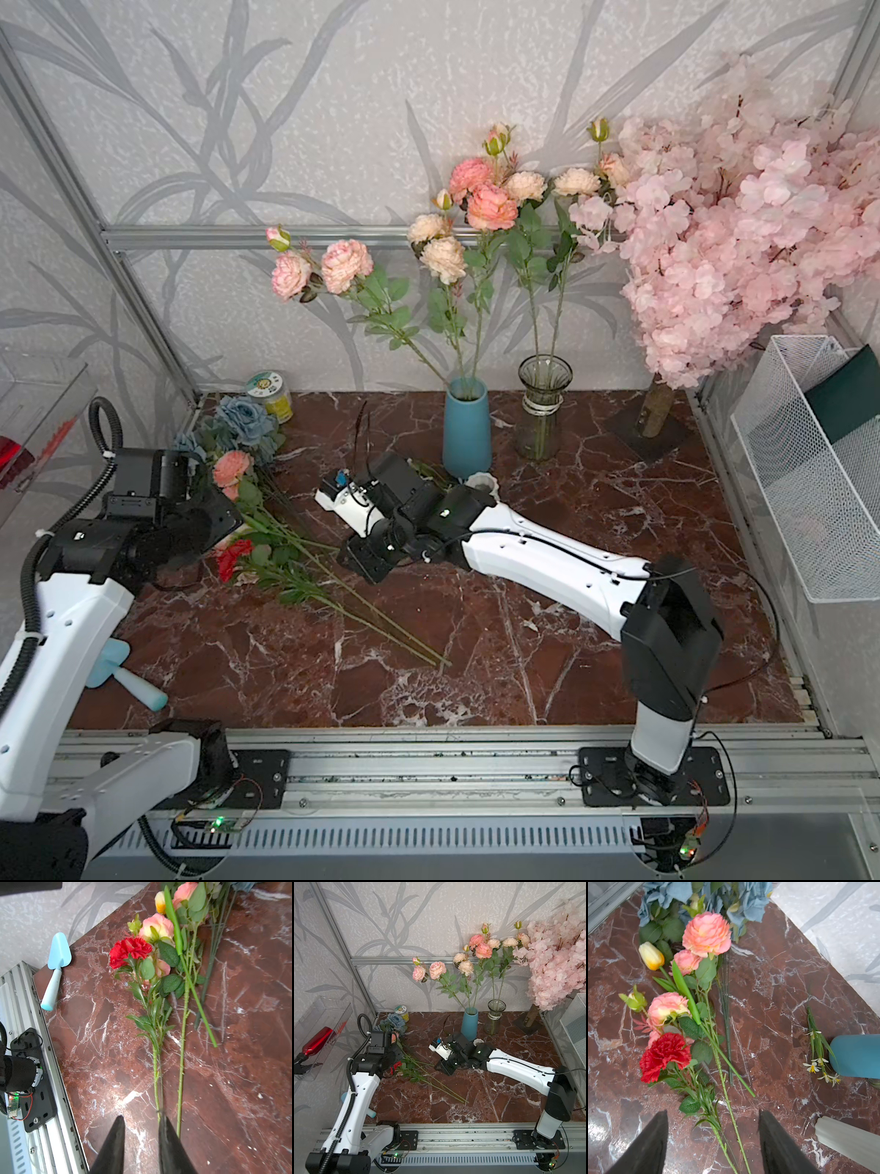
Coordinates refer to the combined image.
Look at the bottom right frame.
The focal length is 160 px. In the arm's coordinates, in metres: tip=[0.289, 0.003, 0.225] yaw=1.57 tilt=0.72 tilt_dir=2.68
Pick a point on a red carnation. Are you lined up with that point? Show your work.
Red carnation: at (665, 1056)
Going straight down, the gripper lands at: (673, 1080)
Gap right in the image ~ -0.018 m
Gap up in the image ~ 0.035 m
Image right, in the arm's axes = (cos(yaw), sin(yaw)) = (cos(1.57), sin(1.57)) = (0.001, 1.000)
Image up, in the arm's axes = (-sin(yaw), cos(yaw)) = (-1.000, 0.001)
Move = gap right * image right + gap up * image up = -0.018 * (0.001, 1.000) + 0.035 * (-1.000, 0.001) = (-0.035, -0.018) m
New position = tip + move = (0.289, 0.003) + (-0.035, -0.018) = (0.254, -0.015) m
Distance to move = sqrt((-0.035)**2 + (-0.018)**2) = 0.039 m
Lined up (within 0.02 m)? 0.039 >= 0.02, so no
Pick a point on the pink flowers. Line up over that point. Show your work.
Pink flowers: at (707, 934)
Going straight down, the gripper lands at: (673, 1080)
Gap right in the image ~ 0.032 m
Gap up in the image ~ 0.195 m
Image right, in the arm's axes = (cos(yaw), sin(yaw)) = (cos(1.57), sin(1.57)) = (0.001, 1.000)
Image up, in the arm's axes = (-sin(yaw), cos(yaw)) = (-1.000, 0.001)
Move = gap right * image right + gap up * image up = 0.032 * (0.001, 1.000) + 0.195 * (-1.000, 0.001) = (-0.195, 0.032) m
New position = tip + move = (0.289, 0.003) + (-0.195, 0.032) = (0.094, 0.035) m
Distance to move = sqrt((-0.195)**2 + 0.032**2) = 0.198 m
Lined up to begin with (within 0.02 m)? 0.198 >= 0.02, so no
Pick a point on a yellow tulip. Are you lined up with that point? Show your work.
Yellow tulip: at (651, 955)
Going straight down, the gripper lands at: (673, 1080)
Gap right in the image ~ -0.041 m
Gap up in the image ~ 0.193 m
Image right, in the arm's axes = (cos(yaw), sin(yaw)) = (cos(1.57), sin(1.57)) = (0.001, 1.000)
Image up, in the arm's axes = (-sin(yaw), cos(yaw)) = (-1.000, 0.001)
Move = gap right * image right + gap up * image up = -0.041 * (0.001, 1.000) + 0.193 * (-1.000, 0.001) = (-0.193, -0.041) m
New position = tip + move = (0.289, 0.003) + (-0.193, -0.041) = (0.096, -0.038) m
Distance to move = sqrt((-0.193)**2 + (-0.041)**2) = 0.197 m
Lined up (within 0.02 m)? 0.197 >= 0.02, so no
